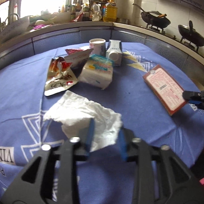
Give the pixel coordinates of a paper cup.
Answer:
(97, 45)

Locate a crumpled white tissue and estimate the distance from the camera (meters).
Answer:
(86,116), 0.117 meters

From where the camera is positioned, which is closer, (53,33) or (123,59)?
(123,59)

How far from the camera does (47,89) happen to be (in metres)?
0.189

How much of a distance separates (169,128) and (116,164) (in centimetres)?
12.2

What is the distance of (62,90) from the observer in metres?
0.192

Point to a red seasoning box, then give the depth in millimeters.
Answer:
[165, 88], 181 millimeters

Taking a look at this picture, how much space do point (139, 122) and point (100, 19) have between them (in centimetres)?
117.2

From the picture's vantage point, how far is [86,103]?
0.429 feet

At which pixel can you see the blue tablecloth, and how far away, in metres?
(135, 109), 0.177 metres

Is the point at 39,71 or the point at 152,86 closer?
the point at 152,86

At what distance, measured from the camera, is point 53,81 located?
0.201 m

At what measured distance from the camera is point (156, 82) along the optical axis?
0.202 m

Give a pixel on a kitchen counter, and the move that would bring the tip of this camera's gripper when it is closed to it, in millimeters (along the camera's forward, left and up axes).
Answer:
(88, 25), offset (479, 127, 663)

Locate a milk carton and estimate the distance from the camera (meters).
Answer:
[114,52], 0.233 meters

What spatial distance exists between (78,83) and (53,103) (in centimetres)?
7.4

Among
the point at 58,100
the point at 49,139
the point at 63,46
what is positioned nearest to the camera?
the point at 49,139

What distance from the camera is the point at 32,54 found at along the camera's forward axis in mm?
471

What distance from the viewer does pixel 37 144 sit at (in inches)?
4.66

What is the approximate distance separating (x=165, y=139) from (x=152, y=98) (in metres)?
0.098

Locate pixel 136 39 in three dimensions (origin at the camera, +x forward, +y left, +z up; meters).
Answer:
(0.676, -0.293, 0.546)

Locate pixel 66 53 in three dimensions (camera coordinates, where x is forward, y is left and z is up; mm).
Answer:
(326, 141, 187)

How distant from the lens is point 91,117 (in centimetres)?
11.5
